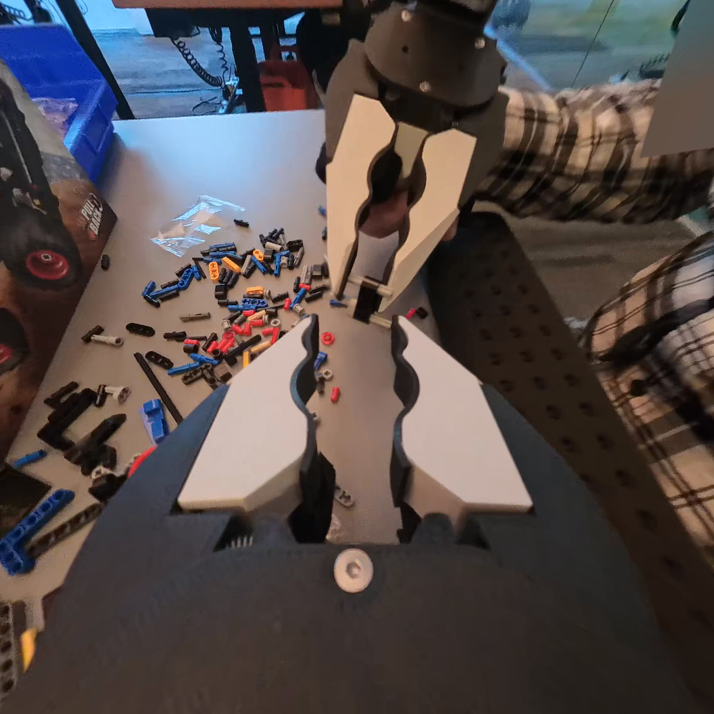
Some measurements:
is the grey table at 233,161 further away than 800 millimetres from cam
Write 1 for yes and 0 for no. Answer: 0
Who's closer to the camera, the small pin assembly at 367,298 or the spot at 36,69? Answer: The small pin assembly at 367,298 is closest.
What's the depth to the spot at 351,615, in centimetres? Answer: Maybe 4.5 centimetres.
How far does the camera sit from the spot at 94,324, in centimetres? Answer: That's 26.2 centimetres.
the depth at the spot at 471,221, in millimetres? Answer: Roughly 306 millimetres from the viewpoint.
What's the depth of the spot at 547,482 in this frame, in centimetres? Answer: I'd estimate 6.7 centimetres.
